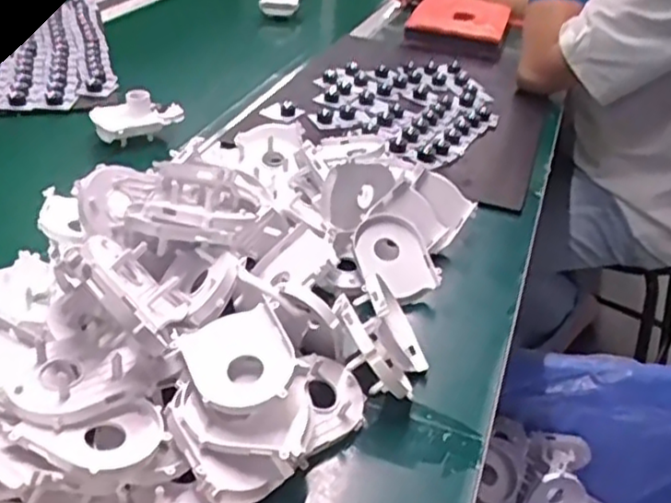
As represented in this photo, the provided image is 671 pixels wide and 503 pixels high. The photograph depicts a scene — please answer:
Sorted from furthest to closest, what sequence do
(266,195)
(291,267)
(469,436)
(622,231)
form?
1. (622,231)
2. (266,195)
3. (291,267)
4. (469,436)

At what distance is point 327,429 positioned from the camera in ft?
1.543

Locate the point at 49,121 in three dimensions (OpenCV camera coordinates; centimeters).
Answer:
(-34.2, -15.6, 83.0)

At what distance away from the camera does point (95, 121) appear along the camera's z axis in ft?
2.559

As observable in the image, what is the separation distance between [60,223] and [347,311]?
0.252m

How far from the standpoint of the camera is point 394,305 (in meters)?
0.575

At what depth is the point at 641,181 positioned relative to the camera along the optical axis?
100.4cm

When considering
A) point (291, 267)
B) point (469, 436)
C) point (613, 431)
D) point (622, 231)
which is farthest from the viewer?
point (622, 231)

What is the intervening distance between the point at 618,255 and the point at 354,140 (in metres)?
0.550

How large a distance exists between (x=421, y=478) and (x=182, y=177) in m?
0.290

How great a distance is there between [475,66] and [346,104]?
0.228 meters

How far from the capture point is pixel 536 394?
0.794m

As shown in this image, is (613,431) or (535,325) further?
(535,325)

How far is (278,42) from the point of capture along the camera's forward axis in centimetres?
119.8

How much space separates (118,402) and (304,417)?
0.380ft

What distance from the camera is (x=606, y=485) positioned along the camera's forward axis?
858 mm

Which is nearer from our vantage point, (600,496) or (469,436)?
(469,436)

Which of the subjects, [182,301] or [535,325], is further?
[535,325]

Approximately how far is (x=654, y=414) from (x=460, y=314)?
31.9 cm

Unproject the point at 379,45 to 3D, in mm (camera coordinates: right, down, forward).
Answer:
(70, -331, 1116)

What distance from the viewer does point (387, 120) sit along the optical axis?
86.7 cm

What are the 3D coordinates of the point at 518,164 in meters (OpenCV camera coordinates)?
(0.229, -0.109, 0.870)

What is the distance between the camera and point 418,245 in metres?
0.621
